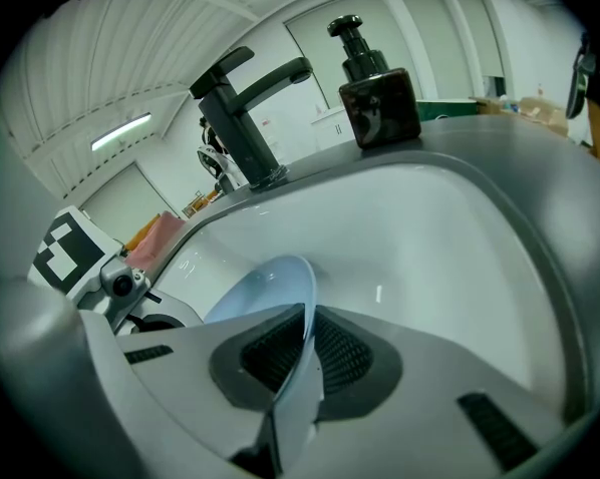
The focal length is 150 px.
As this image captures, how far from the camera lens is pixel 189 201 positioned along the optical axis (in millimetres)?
3729

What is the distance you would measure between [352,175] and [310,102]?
277.2 centimetres

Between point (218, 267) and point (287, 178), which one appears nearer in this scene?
point (287, 178)

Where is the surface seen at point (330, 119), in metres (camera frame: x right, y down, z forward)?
(0.390, -1.607, 1.677)

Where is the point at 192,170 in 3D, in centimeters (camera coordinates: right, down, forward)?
(-289.9, -179.5, 339.1)

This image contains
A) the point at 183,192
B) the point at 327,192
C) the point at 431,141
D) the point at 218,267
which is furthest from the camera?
the point at 183,192

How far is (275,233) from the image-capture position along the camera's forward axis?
223 millimetres

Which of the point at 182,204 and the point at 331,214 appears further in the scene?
the point at 182,204

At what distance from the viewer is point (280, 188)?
0.588 feet

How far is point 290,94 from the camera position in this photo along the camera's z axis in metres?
1.877

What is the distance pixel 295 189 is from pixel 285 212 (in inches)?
1.42

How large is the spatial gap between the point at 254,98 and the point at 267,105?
115.33 inches

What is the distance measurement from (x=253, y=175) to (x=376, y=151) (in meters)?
0.167

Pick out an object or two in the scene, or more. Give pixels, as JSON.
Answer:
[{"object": "sink", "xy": [439, 230]}]

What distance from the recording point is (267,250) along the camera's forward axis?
0.246 meters

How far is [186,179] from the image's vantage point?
357.3 cm

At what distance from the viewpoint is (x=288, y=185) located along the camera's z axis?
17.3cm

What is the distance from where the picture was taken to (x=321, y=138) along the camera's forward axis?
1.919 meters
